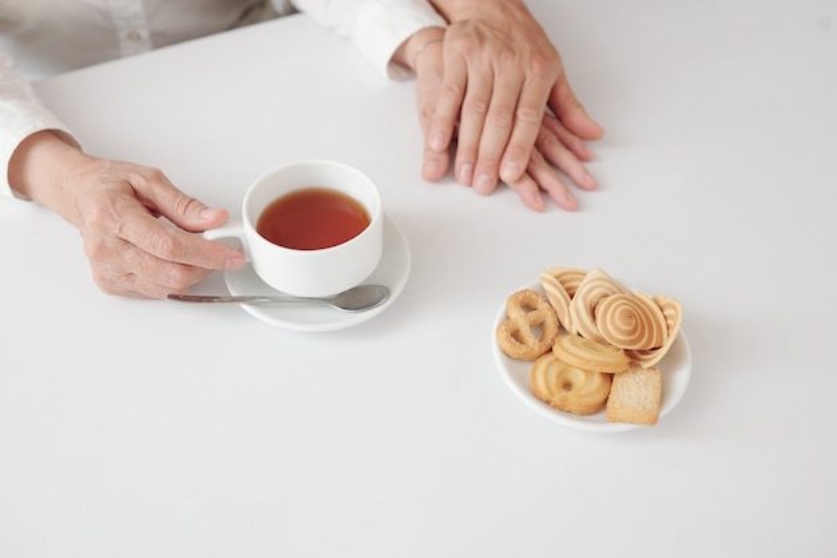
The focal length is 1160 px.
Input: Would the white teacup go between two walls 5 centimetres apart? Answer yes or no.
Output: no
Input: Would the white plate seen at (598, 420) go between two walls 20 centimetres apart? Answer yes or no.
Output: yes
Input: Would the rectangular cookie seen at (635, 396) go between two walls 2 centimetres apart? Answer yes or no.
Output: no
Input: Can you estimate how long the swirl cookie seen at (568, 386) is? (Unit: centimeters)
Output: 4.7
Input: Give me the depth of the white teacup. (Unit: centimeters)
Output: 71.4
